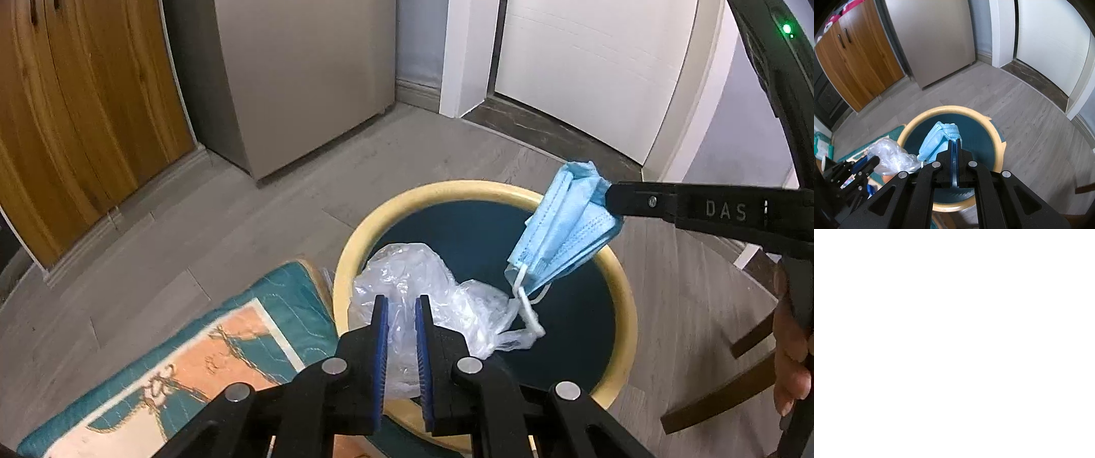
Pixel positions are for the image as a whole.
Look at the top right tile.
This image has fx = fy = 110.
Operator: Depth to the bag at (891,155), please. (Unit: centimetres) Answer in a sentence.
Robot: Measured from the camera, the bag at (891,155) is 15.3 cm away.
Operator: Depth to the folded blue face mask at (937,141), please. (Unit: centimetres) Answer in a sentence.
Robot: Measured from the camera, the folded blue face mask at (937,141) is 14.0 cm away.
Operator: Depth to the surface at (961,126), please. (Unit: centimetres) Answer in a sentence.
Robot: Measured from the camera, the surface at (961,126) is 32.1 cm away.
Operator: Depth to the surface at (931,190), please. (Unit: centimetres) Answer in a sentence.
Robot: Measured from the camera, the surface at (931,190) is 5.4 cm away.
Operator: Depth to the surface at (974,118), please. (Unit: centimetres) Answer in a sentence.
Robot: Measured from the camera, the surface at (974,118) is 26.8 cm away.
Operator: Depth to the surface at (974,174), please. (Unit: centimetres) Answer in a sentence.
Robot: Measured from the camera, the surface at (974,174) is 7.1 cm away.
